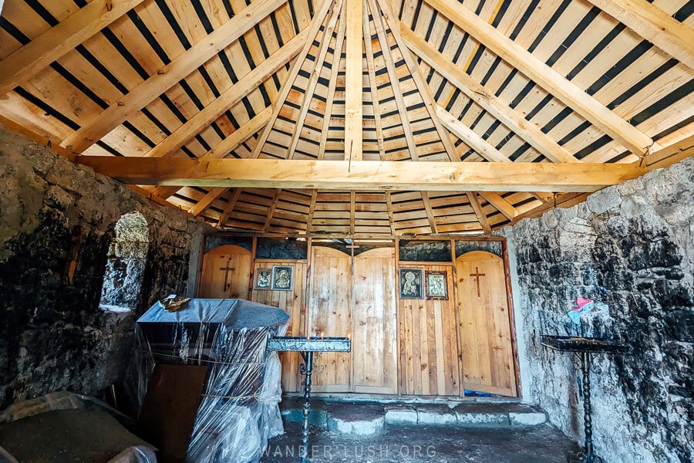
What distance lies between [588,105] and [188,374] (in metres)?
3.86

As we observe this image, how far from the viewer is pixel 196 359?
2.71 meters

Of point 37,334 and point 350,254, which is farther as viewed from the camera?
point 350,254

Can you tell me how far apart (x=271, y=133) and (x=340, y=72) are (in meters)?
1.06

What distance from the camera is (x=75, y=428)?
2.02 m

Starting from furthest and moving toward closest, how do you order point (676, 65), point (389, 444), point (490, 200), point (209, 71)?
point (490, 200) > point (389, 444) > point (209, 71) > point (676, 65)

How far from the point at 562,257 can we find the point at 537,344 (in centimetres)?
126

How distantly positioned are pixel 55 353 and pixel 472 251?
4.80m

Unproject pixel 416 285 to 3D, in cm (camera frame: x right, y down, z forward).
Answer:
(104, 81, 480)

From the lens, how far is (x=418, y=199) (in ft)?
15.4

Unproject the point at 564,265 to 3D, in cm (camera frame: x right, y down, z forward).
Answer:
(240, 38, 353)

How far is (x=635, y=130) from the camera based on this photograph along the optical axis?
2.45 m

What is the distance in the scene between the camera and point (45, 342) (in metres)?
2.27

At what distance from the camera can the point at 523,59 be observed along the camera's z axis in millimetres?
2455

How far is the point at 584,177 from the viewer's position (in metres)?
2.73

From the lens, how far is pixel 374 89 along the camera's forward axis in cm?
346

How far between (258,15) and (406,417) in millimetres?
4445

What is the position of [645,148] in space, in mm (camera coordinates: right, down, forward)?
(2327, -645, 2490)

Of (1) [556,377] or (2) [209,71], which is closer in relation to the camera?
(2) [209,71]

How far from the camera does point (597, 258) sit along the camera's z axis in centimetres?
310

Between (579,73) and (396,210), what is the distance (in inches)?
109

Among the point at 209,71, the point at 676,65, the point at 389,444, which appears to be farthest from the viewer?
the point at 389,444
